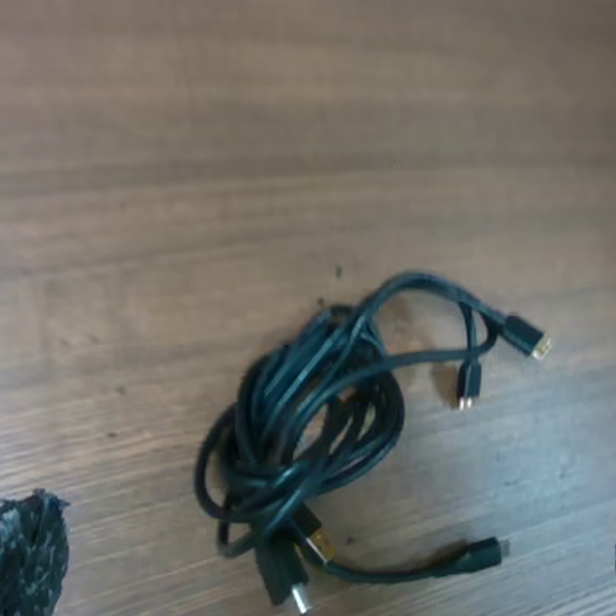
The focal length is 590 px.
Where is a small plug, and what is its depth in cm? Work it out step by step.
Pixel: (467, 392)
Edges: (468, 360), (468, 408)
Span in the image = 408 − 360 = 48 px
Physical span ≈ 2.9 cm
Depth = focal length × physical span / span in the image = 590 × 2.9 / 48 = 35.6 cm
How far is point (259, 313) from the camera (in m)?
0.319
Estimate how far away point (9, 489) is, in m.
0.255
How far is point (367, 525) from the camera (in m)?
0.305
